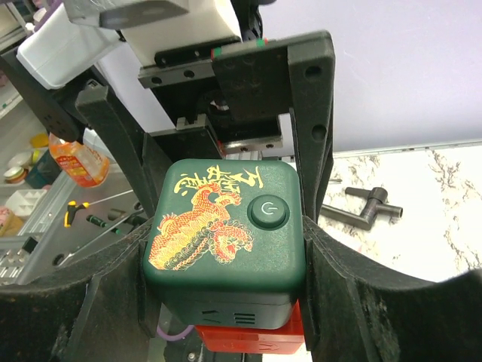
the green dragon-printed plug grasp width = 5.4 cm
